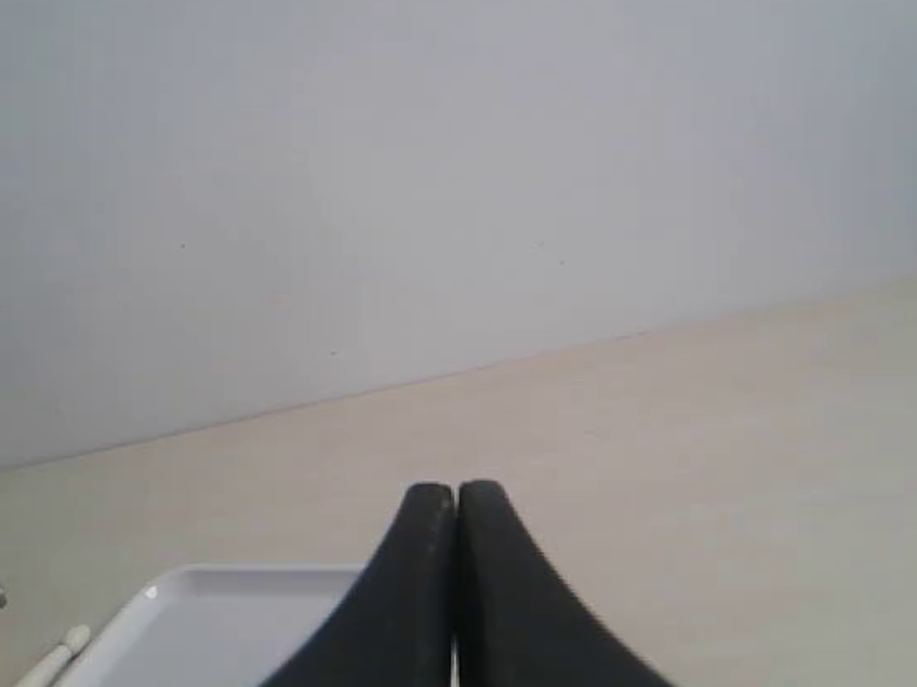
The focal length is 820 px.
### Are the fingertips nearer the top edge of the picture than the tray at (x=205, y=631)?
yes

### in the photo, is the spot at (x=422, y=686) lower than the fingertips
yes

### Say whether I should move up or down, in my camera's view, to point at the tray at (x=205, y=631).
down

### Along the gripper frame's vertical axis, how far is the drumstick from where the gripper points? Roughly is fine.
down by 27 centimeters

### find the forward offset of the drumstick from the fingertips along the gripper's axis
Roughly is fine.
26 centimeters

